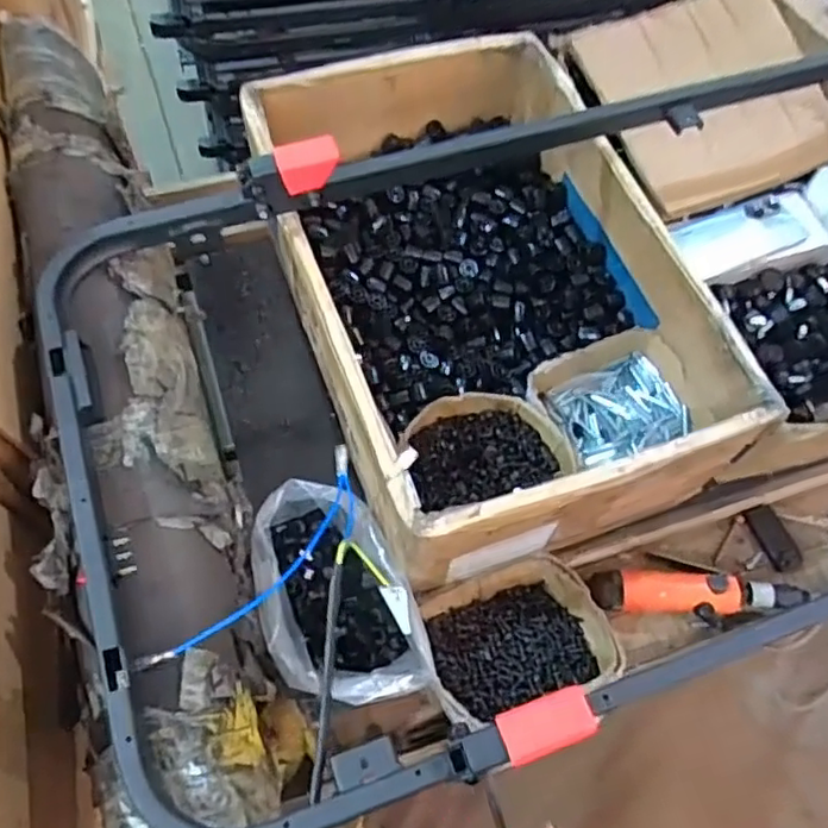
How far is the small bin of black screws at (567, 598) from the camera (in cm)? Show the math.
Opposite edges: (435, 691), (614, 631)
Real span ≈ 17.1 cm
Span in pixels = √((614 − 435)² + (691 − 631)²) = 189 px
Focal length ≈ 740 px
Depth = focal length × real span ÷ span in pixels = 740 × 17.1 ÷ 189 = 67.0 cm
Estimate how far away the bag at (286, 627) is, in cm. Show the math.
Opposite edges: (296, 478), (361, 706)
Real span ≈ 20.3 cm
Span in pixels = √((361 − 296)² + (706 − 478)²) = 237 px
Depth = focal length × real span ÷ span in pixels = 740 × 20.3 ÷ 237 = 63.4 cm
